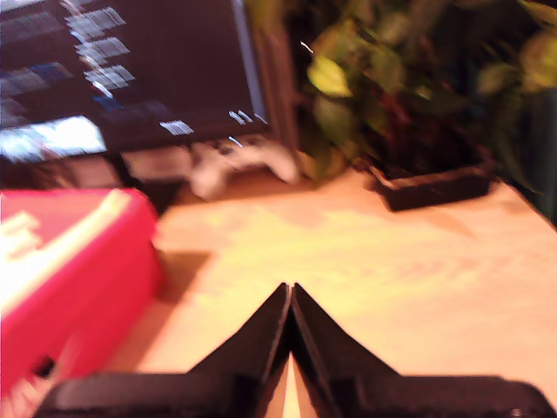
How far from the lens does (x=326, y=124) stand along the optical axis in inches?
17.12

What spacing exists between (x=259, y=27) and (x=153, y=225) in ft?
0.803

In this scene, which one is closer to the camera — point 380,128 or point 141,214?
point 141,214

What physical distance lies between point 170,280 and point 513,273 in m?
0.339

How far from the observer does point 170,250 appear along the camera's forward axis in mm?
488

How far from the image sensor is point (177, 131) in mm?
471

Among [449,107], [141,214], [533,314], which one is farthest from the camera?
[449,107]

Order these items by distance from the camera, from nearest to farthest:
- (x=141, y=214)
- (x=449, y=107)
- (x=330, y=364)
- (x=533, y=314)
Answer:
(x=330, y=364)
(x=533, y=314)
(x=141, y=214)
(x=449, y=107)

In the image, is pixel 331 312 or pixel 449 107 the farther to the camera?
pixel 449 107

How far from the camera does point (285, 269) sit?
0.415 metres

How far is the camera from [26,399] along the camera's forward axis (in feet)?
0.882

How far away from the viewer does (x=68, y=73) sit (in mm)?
457

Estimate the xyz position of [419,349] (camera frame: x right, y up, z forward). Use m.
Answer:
(0.103, -0.108, 0.304)

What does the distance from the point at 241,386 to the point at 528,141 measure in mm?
520

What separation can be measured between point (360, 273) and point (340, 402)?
0.333 meters

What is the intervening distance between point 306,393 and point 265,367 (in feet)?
0.074

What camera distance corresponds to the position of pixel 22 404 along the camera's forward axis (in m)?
0.265

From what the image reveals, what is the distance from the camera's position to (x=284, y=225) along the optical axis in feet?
1.603

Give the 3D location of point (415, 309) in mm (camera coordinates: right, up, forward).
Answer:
(112, -86, 338)

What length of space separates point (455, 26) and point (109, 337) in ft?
1.402

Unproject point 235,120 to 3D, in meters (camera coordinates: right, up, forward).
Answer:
(-0.055, 0.102, 0.455)

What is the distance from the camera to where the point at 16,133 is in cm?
50.3

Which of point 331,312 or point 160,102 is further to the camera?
point 160,102
